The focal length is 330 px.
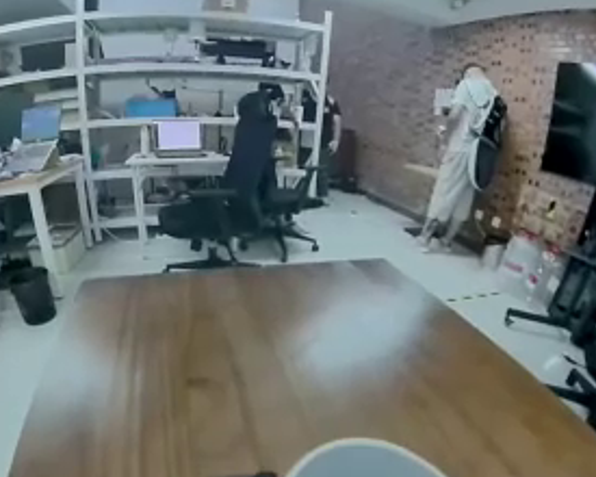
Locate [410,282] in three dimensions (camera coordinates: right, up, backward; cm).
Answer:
(21.2, -7.9, -59.2)

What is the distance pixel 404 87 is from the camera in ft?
14.00

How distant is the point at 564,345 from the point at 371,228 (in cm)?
216.9

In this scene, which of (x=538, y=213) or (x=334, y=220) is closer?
(x=538, y=213)

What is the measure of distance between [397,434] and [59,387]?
36.0 cm

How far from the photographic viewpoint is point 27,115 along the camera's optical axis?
5.729 feet

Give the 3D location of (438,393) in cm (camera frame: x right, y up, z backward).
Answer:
(16.3, -16.9, -32.5)

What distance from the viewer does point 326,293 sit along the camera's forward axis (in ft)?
1.73

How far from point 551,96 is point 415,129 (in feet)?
5.95

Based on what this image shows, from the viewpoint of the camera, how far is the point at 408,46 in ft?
13.60

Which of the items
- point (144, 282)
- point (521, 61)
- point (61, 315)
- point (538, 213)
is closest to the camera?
point (144, 282)

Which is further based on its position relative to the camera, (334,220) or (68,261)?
(334,220)

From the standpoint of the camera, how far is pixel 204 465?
0.22 m

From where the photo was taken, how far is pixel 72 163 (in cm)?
208.2

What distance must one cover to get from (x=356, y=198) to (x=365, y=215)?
0.92 m

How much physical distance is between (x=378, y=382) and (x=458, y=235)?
352.7cm

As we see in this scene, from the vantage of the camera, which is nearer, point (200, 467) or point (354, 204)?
point (200, 467)

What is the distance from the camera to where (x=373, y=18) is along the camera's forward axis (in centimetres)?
479.2

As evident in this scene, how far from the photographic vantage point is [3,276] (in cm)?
184.5

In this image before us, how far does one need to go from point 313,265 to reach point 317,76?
248.5 centimetres

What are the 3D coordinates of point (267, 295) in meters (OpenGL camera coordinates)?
(-0.048, -0.089, -0.502)

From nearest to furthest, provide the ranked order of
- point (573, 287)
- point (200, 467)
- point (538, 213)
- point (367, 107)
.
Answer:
point (200, 467) < point (573, 287) < point (538, 213) < point (367, 107)

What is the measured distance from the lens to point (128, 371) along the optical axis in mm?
315
